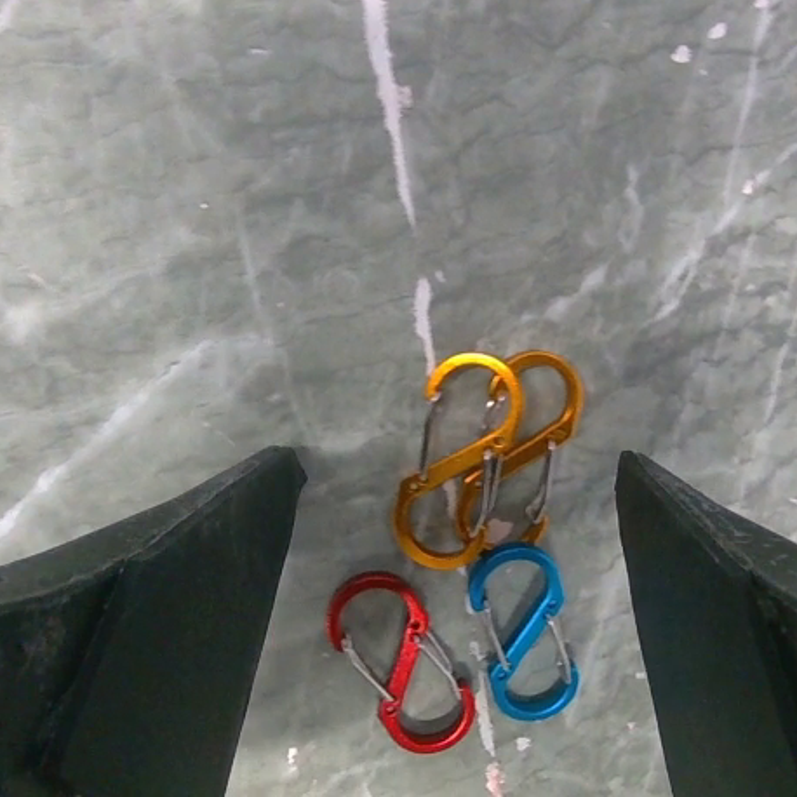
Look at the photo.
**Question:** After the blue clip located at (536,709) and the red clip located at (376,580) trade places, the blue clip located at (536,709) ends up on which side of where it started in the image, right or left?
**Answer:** Left.

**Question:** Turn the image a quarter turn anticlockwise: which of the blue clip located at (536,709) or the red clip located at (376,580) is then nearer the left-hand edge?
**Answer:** The red clip.

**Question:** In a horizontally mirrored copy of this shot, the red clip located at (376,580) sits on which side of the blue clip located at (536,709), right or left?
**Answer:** Right.

